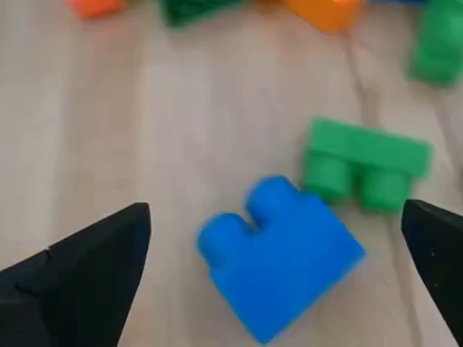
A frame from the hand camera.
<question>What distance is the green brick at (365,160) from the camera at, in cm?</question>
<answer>18.2 centimetres</answer>
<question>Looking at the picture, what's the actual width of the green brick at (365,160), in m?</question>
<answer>0.059 metres</answer>
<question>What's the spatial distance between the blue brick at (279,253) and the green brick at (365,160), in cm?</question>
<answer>6.4 centimetres</answer>
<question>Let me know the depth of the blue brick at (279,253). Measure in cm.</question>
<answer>16.5 centimetres</answer>
